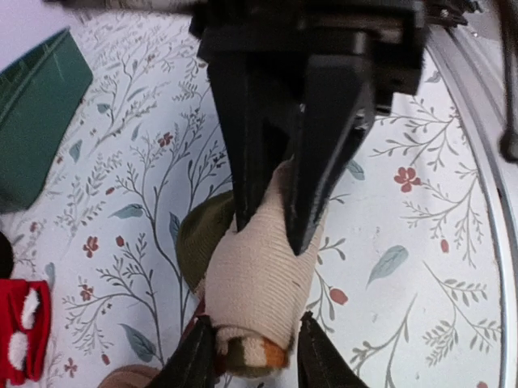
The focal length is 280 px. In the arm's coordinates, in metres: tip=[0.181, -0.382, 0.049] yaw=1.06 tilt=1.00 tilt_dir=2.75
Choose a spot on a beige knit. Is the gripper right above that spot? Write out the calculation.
Beige knit: pixel (257, 284)
Spot straight below the gripper: (257, 329)
Gap right in the picture ≈ 0.002 m
Gap up in the picture ≈ 0.015 m
Picture right, in the arm's axes = (cos(yaw), sin(yaw)) = (cos(1.06), sin(1.06)) = (0.489, 0.872)
Picture up, in the arm's axes = (-sin(yaw), cos(yaw)) = (-0.872, 0.489)
Move = gap right × picture right + gap up × picture up = 0.002 × (0.489, 0.872) + 0.015 × (-0.872, 0.489) = (-0.012, 0.009) m
New position = tip + move = (0.181, -0.382) + (-0.012, 0.009) = (0.169, -0.373) m
Length of the move = √((-0.012)² + 0.009²) = 0.015 m
Lined up (within 0.02 m)? 0.015 < 0.02, so yes
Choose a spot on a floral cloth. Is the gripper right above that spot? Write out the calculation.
Floral cloth: pixel (405, 297)
Spot straight below the gripper: (257, 329)
Gap right in the picture ≈ 0.073 m
Gap up in the picture ≈ 0.011 m
Picture right, in the arm's axes = (cos(yaw), sin(yaw)) = (cos(1.06), sin(1.06)) = (0.489, 0.872)
Picture up, in the arm's axes = (-sin(yaw), cos(yaw)) = (-0.872, 0.489)
Move = gap right × picture right + gap up × picture up = 0.073 × (0.489, 0.872) + 0.011 × (-0.872, 0.489) = (0.026, 0.069) m
New position = tip + move = (0.181, -0.382) + (0.026, 0.069) = (0.207, -0.313) m
Length of the move = √(0.026² + 0.069²) = 0.074 m
Lined up (within 0.02 m)? 0.074 ≥ 0.02, so no
